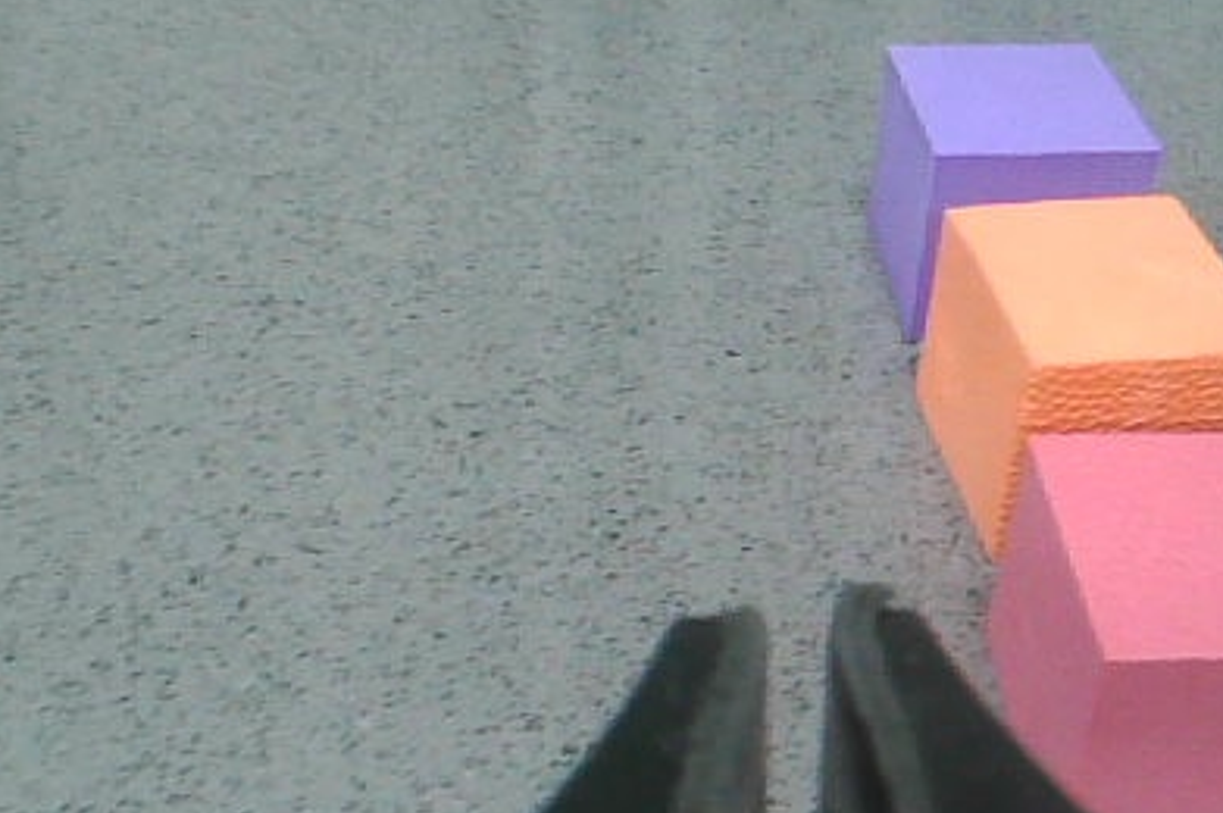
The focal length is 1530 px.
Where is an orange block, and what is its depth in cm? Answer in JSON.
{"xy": [1090, 345], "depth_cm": 32.2}
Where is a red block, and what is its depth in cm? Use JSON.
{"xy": [1205, 630], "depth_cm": 26.0}
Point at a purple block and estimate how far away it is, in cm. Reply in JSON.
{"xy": [1011, 157], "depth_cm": 38.8}
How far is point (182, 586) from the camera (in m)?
0.332
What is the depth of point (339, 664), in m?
0.317
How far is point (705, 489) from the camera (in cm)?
36.7
